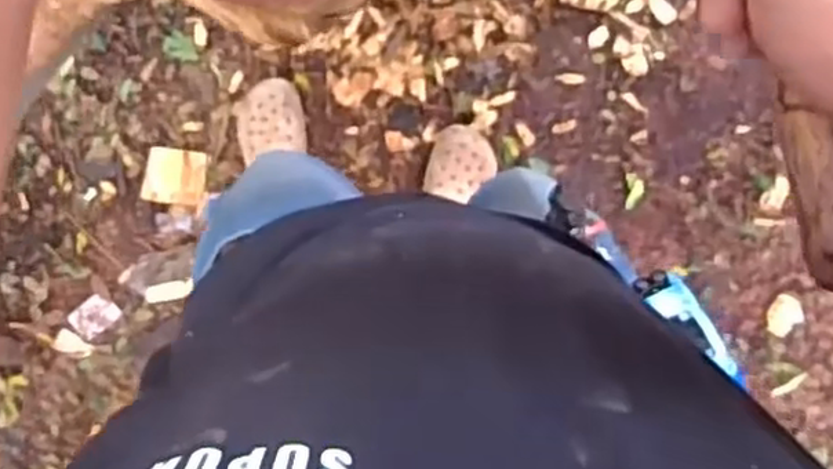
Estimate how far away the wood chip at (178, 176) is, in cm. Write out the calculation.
Opposite edges: (142, 181), (206, 181)
Physical size ≈ 11.1 cm
Size in pixels = 206 − 142 = 64 px
Focal length ≈ 900 px
Distance from the camera = focal length × physical size / size in pixels = 900 × 11.1 / 64 = 156.1 cm
